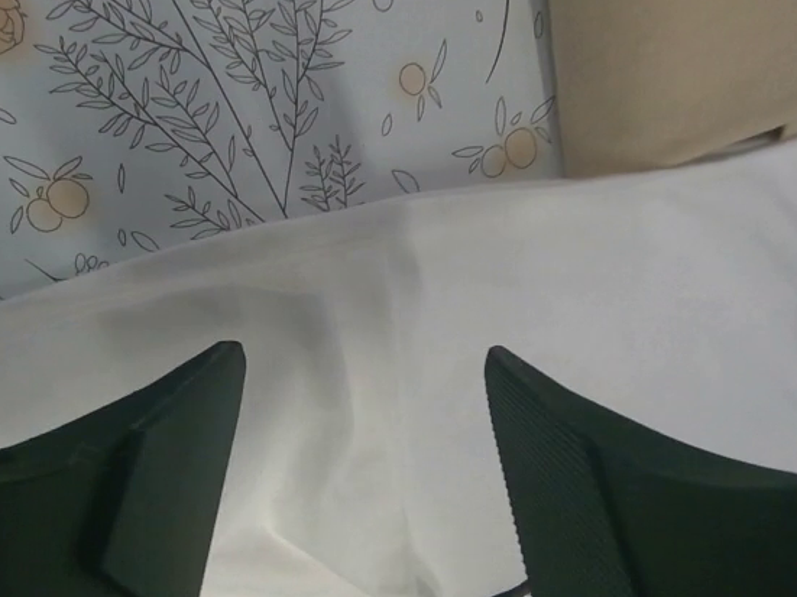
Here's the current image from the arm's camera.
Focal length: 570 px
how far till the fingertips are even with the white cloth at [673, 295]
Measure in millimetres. 57
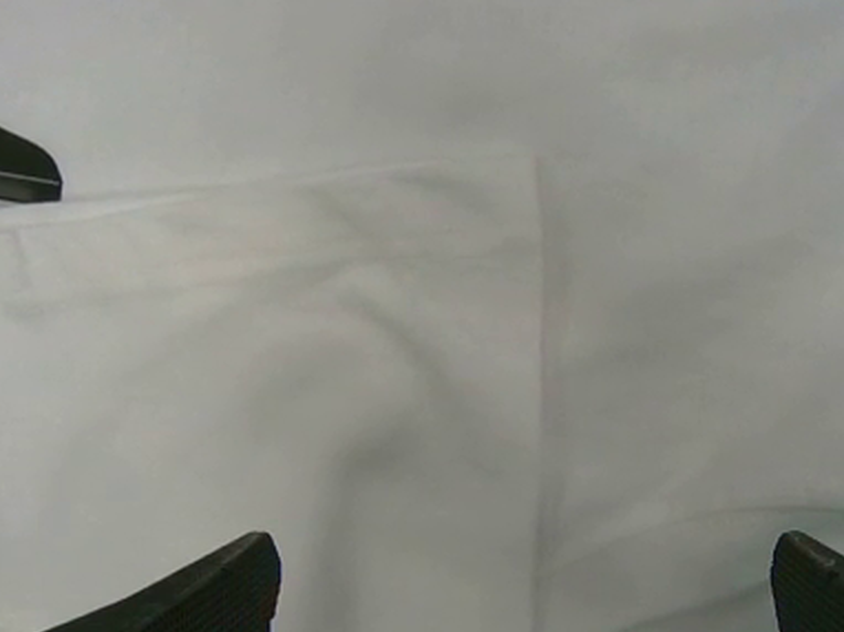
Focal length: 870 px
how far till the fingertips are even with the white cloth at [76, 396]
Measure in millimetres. 68
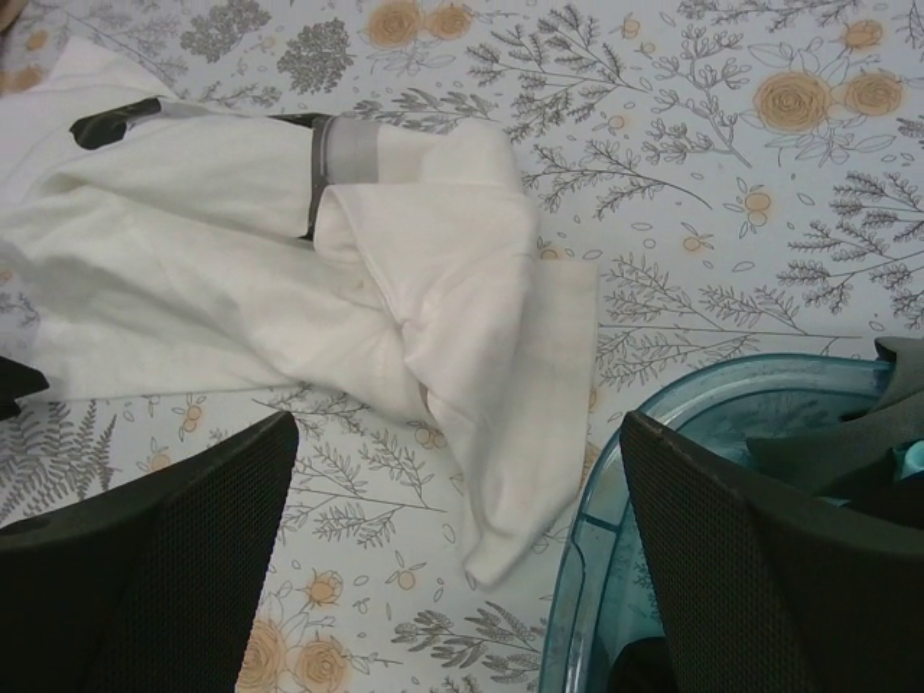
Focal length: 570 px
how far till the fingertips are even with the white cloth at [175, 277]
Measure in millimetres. 160
